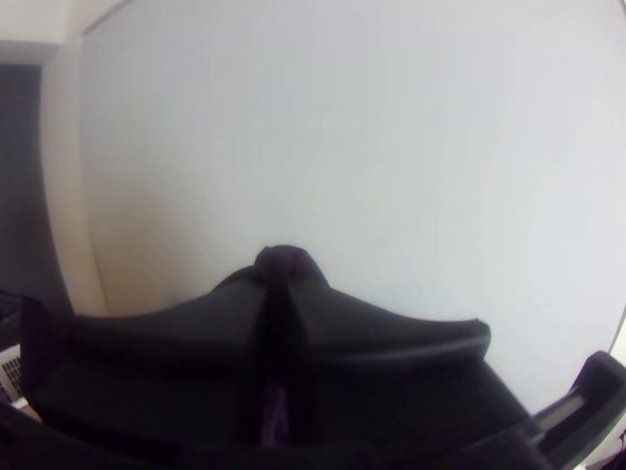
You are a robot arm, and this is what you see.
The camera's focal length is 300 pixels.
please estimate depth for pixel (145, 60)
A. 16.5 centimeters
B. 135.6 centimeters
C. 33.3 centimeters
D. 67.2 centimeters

D

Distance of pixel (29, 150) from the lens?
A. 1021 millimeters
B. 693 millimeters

A

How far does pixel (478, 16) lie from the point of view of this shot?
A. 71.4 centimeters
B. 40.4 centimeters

B

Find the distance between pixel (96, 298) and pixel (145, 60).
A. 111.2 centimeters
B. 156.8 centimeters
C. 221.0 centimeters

A

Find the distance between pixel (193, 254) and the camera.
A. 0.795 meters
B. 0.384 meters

A

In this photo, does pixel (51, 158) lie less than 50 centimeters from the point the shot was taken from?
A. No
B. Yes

A

